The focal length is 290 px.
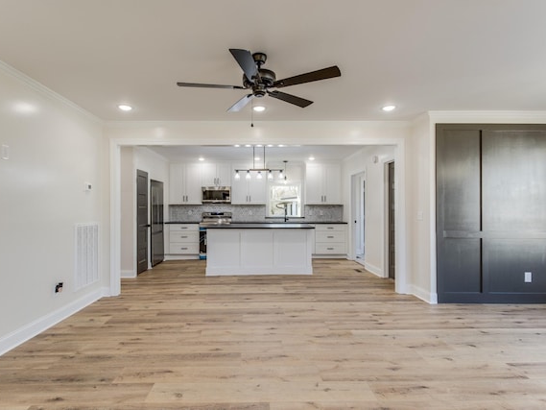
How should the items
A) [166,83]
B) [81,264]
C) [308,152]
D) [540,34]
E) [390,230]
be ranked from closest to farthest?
[540,34]
[166,83]
[81,264]
[390,230]
[308,152]

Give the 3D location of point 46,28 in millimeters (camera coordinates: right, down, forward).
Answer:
(-1536, -1196, 1899)

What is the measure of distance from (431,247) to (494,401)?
84.5 inches

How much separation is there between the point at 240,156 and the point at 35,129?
430 cm

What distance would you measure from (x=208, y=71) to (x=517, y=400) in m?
3.33

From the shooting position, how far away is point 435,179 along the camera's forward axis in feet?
12.5

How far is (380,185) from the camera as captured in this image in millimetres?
5189

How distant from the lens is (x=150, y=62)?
2394 mm

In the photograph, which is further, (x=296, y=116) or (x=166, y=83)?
(x=296, y=116)

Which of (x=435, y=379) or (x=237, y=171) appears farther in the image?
(x=237, y=171)

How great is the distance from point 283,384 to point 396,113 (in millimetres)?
3415

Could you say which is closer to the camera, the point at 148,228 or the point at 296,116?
the point at 296,116

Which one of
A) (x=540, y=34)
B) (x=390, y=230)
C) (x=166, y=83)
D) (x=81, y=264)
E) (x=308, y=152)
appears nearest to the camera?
(x=540, y=34)

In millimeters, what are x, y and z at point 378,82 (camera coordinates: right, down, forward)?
(1027, -1201, 2872)

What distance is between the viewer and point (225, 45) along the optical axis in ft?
7.09

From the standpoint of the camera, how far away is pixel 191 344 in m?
2.59

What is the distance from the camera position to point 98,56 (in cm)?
226

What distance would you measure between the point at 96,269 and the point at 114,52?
2852 millimetres

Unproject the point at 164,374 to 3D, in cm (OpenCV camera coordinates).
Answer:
(-81, 126, 211)

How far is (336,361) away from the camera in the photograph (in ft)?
7.66

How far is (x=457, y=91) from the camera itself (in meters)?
3.13

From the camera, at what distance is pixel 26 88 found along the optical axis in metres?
2.63

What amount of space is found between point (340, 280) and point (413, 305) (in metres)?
1.36
